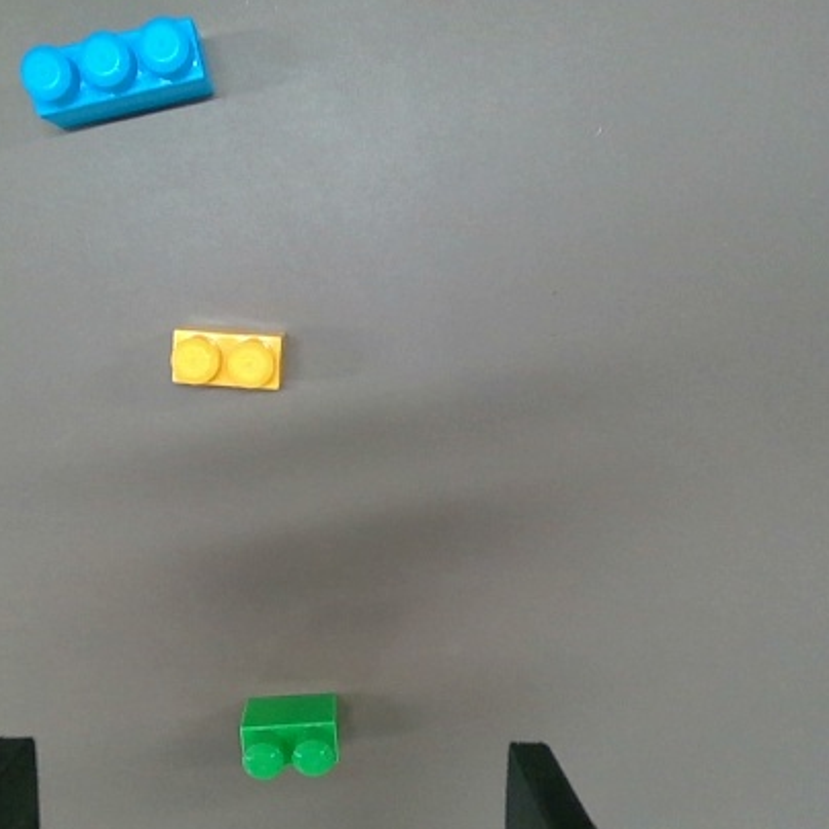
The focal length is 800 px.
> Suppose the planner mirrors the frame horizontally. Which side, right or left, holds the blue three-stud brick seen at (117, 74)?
right
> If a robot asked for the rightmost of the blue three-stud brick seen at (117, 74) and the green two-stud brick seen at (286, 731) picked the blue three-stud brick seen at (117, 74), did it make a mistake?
yes
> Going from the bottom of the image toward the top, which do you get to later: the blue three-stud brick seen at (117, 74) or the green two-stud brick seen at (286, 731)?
the blue three-stud brick
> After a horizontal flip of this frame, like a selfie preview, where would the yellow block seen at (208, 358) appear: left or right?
right
